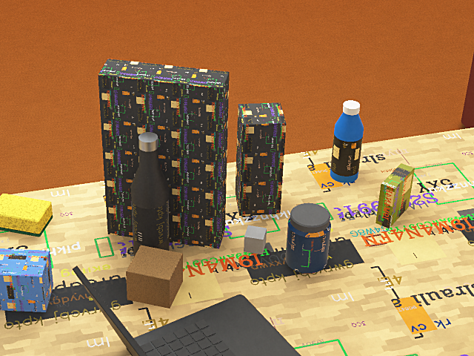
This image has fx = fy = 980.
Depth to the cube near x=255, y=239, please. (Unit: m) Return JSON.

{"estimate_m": 1.63}

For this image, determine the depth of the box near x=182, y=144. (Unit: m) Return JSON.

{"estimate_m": 1.55}

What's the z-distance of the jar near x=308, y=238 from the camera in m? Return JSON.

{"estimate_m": 1.56}

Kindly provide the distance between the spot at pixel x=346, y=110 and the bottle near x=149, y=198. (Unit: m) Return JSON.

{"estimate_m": 0.43}

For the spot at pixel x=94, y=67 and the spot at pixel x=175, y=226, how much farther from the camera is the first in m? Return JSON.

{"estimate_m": 2.21}

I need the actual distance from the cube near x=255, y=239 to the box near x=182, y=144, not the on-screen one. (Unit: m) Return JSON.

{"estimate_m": 0.21}

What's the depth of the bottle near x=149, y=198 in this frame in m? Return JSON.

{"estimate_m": 1.54}

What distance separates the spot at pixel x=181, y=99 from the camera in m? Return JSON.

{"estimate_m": 1.50}

